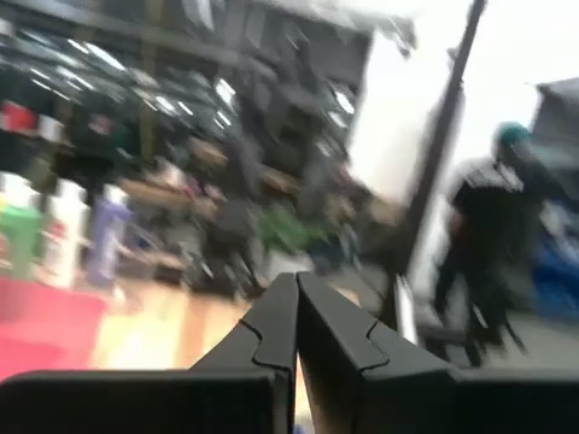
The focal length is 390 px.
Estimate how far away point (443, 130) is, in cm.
77.4
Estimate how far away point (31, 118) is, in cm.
386.7
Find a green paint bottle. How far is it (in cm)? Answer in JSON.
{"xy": [18, 222], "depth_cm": 48.2}
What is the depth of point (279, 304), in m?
0.083
